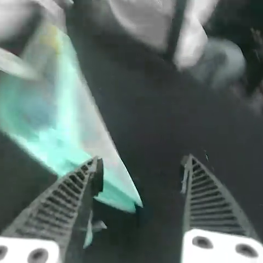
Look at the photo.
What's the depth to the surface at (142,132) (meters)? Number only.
0.383
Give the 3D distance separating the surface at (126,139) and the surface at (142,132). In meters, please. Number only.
0.029
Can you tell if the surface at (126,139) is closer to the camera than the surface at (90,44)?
Yep
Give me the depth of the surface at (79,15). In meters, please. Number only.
0.549
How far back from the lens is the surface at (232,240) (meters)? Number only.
0.078
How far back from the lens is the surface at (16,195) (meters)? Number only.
0.291
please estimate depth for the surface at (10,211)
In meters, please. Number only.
0.279
